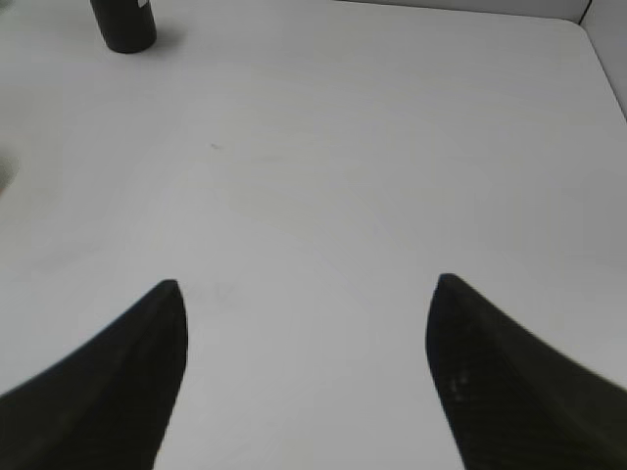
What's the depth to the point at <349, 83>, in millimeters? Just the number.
510
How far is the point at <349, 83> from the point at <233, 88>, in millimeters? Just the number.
122
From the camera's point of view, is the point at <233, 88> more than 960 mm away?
no
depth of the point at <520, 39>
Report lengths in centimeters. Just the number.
56.6
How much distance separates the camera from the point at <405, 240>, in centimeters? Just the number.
38.9
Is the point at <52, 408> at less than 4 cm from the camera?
no
